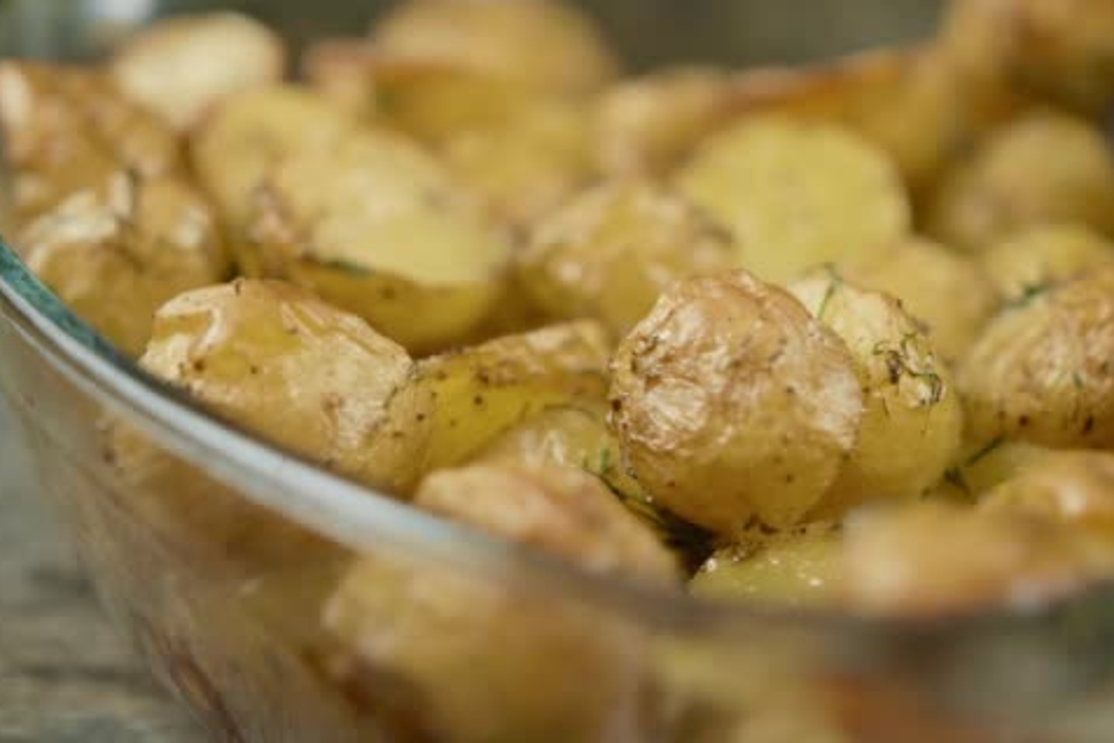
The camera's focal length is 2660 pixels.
- Camera-wise, the golden baked potato located at (x=734, y=405) or the seasoned potato located at (x=977, y=559), which is closer? Tell me briefly.
- The nearer one is the seasoned potato.
- Assess if pixel (x=353, y=389) is at a larger distance from the camera than pixel (x=468, y=316).
- no
- From where this photo was taken, how far away is the roasted potato located at (x=295, y=377)? Tell me briefly.
- It's 38.2 cm away.
- From this vantage point, how far off is pixel (x=704, y=353)? Tell me briefly.
- Approximately 37.7 cm.
- What depth does the camera see pixel (x=1110, y=531) at? Tell me briefly.
- Roughly 32.8 cm from the viewpoint.
- Not the pixel distance, the real one: how far is the golden baked potato located at (x=734, y=405) from the roasted potato located at (x=295, y=377)? Tell me briefly.
- Just about 6.4 cm.
